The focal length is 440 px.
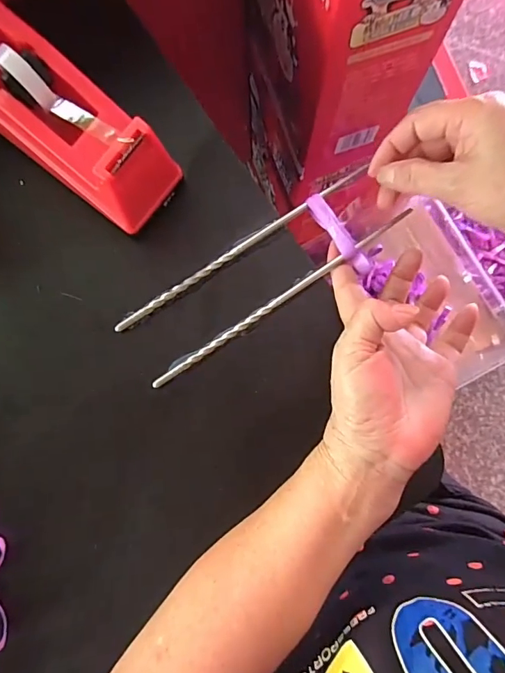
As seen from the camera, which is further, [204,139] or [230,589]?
[204,139]

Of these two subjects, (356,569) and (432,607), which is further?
(356,569)

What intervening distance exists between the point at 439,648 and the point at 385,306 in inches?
7.15

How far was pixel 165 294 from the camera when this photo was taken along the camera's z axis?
0.32m

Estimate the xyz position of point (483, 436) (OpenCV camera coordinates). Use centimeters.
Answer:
(55.7, 24.4, 105.8)

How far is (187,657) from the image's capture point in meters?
0.23

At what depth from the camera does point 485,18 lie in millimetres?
1297

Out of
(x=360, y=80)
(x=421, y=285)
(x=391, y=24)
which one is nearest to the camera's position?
(x=391, y=24)

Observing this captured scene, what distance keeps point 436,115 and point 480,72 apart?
121.9cm

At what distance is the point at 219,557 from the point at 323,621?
0.402 feet

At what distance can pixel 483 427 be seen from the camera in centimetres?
106.1

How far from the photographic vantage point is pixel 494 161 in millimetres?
258

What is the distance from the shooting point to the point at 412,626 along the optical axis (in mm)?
234

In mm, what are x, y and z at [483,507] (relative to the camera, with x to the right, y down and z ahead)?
(237, 176, 444)

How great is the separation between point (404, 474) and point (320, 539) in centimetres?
6.3

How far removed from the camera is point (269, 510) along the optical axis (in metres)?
0.26

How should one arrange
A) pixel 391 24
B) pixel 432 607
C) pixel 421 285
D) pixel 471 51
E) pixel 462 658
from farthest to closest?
1. pixel 471 51
2. pixel 421 285
3. pixel 391 24
4. pixel 432 607
5. pixel 462 658

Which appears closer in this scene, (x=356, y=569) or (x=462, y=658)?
(x=462, y=658)

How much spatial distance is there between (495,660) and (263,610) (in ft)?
0.37

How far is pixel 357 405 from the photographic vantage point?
251mm

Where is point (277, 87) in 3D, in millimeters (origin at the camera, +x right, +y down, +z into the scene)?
(27, -271, 504)

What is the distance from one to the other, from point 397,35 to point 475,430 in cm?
94.3

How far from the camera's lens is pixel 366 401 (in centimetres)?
25.1
